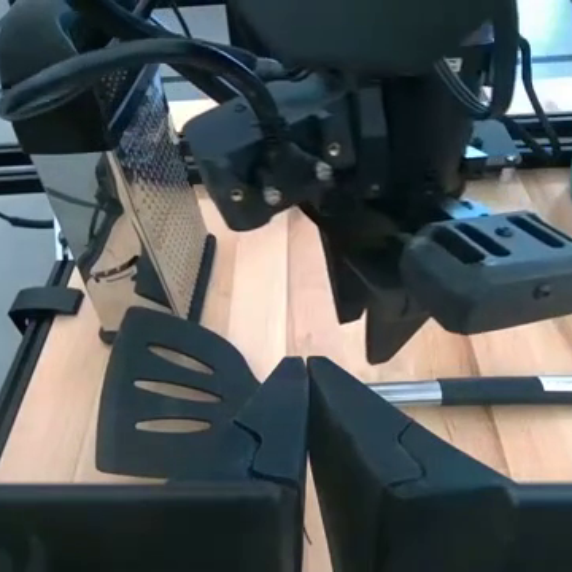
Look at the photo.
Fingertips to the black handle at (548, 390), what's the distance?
approx 287 millimetres
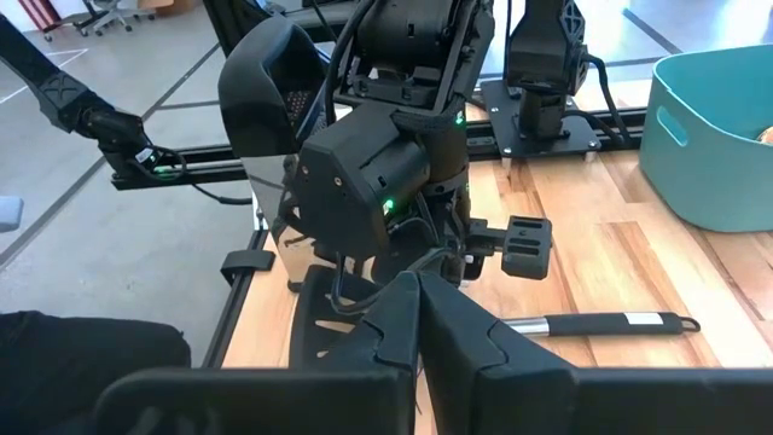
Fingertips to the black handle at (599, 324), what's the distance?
approx 289 millimetres
